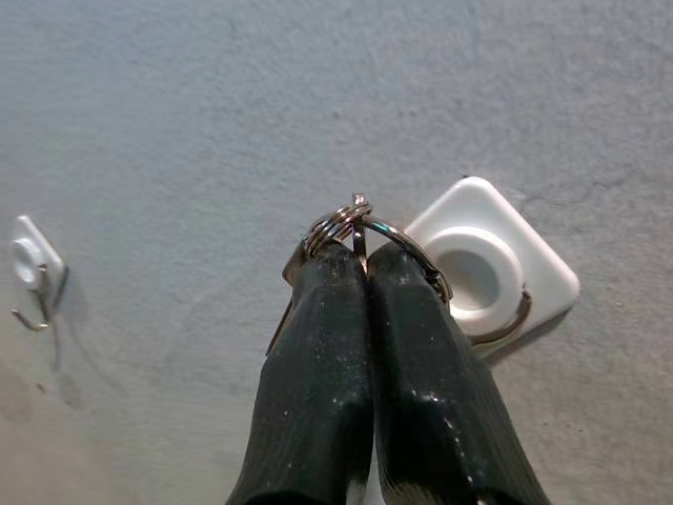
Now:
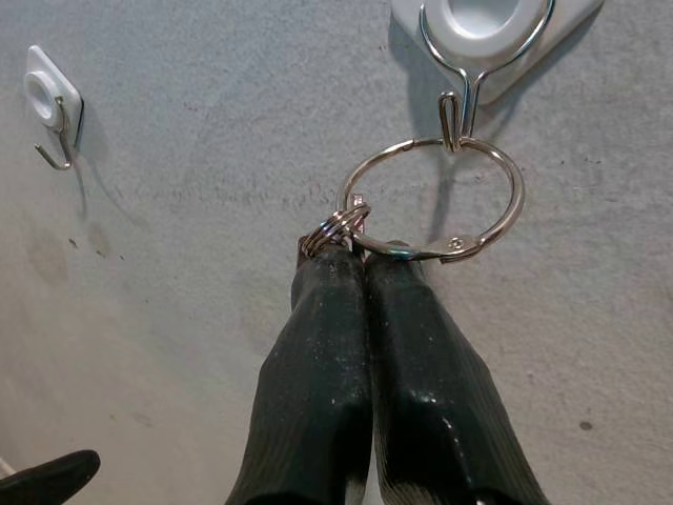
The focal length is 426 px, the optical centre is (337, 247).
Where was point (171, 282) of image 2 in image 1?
[147, 447]
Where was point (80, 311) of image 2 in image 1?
[41, 456]
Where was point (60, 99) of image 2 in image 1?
[44, 267]
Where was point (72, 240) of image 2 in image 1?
[40, 385]
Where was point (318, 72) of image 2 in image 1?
hidden
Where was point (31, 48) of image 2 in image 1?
[20, 218]
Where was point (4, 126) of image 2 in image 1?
out of view
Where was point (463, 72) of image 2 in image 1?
hidden
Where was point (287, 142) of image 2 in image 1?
hidden
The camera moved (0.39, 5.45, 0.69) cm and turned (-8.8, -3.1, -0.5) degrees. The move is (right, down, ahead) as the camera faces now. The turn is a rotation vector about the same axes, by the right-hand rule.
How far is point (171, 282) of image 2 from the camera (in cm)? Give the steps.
Same point in image 1: (147, 447)
Lens distortion: small
With the camera's turn undone = (147, 447) rotated by (8.8, 3.1, 0.5) degrees = (182, 367)
Shift in y = 367 - 282 = 85 px
Pixels from centre = 367 - 247 = 120 px
Depth = (focal length × move down - pixels from centre × move ahead) / shift = (426 × 5.45 - 120 × 0.69) / 85 = (2321.7 - 82.8) / 85 = 2238.9 / 85 = 26.3 cm
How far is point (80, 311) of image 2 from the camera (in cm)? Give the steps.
Same point in image 1: (41, 456)
Lens distortion: small
With the camera's turn undone = (41, 456) rotated by (8.8, 3.1, 0.5) degrees = (88, 372)
Shift in y = 372 - 311 = 61 px
Pixels from centre = 372 - 247 = 125 px
Depth = (focal length × move down - pixels from centre × move ahead) / shift = (426 × 5.45 - 125 × 0.69) / 61 = (2321.7 - 86.25) / 61 = 2235.45 / 61 = 36.6 cm
